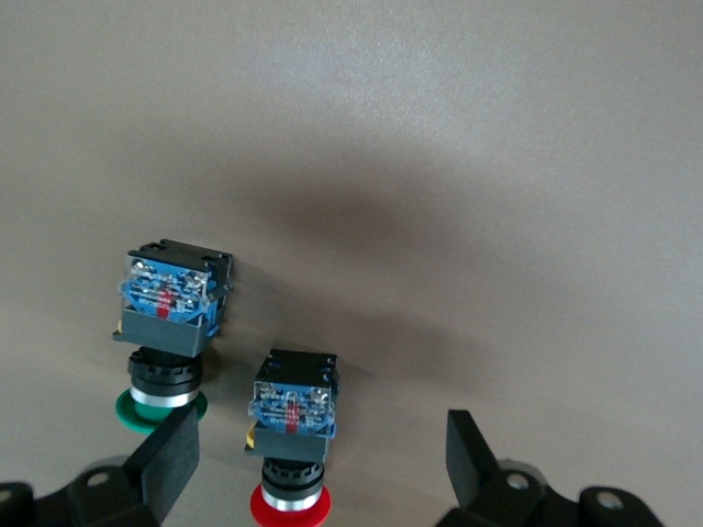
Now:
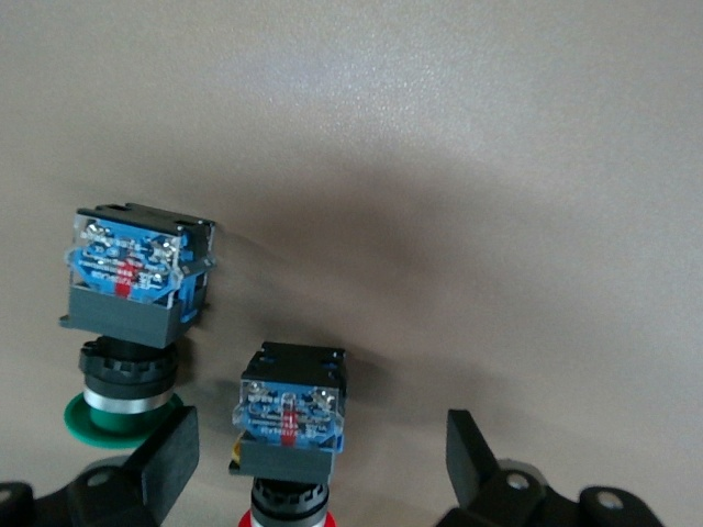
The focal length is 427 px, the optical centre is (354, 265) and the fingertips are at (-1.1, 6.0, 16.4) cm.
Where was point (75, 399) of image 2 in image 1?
[123, 394]
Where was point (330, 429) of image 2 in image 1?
[324, 420]
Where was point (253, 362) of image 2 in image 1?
[263, 367]
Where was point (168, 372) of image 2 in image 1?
[196, 375]
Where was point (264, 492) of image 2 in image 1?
[272, 468]
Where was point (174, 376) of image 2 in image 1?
[200, 377]
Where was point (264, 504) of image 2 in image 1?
[272, 478]
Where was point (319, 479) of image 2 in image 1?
[316, 458]
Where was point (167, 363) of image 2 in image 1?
[196, 368]
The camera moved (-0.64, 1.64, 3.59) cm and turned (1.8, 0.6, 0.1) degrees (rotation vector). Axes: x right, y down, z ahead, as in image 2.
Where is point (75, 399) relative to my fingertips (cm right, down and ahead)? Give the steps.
In image 1: (123, 394)
Lens distortion: small
Corrected for the turn = (123, 394) rotated by (-1.8, -0.6, -0.1) degrees = (115, 410)
Parallax in x = 115 - 75 = 40 px
Pixels from centre = 115 - 354 = -239 px
Depth = (focal length × move right - pixels from centre × move ahead) / parallax = (427 × (-0.64) - (-239) × 3.59) / 40 = (-273.28 - (-858.01)) / 40 = 584.73 / 40 = 14.6 cm
Right of the camera ≈ -9.7 cm
Down from the camera ≈ 4.6 cm
From the fingertips = (right, down, depth) - fingertips = (-9.7, 4.6, 14.6) - (-1.1, 6.0, 16.4) = (-8.6, -1.4, -1.8) cm
Between the fingers? no
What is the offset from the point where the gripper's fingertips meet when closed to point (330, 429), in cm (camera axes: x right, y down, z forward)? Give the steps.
In image 1: (324, 420)
Lens distortion: small
Corrected for the turn = (324, 420) rotated by (-1.8, -0.6, -0.1) degrees = (319, 436)
Parallax in x = 319 - 330 = -11 px
Pixels from centre = 319 - 354 = -35 px
Depth = (focal length × move right - pixels from centre × move ahead) / parallax = (427 × (-0.64) - (-35) × 3.59) / (-11) = (-273.28 - (-125.65)) / (-11) = -147.63 / (-11) = 13.4 cm
Right of the camera = (x - centre x) × depth / focal length = (330 - 354) × 13.4 / 427 = -0.8 cm
Down from the camera = (y - centre y) × depth / focal length = (429 - 265) × 13.4 / 427 = 5.1 cm
From the fingertips = (right, down, depth) - fingertips = (-0.8, 5.1, 13.4) - (-1.1, 6.0, 16.4) = (0.3, -0.9, -3.0) cm
Between the fingers? maybe
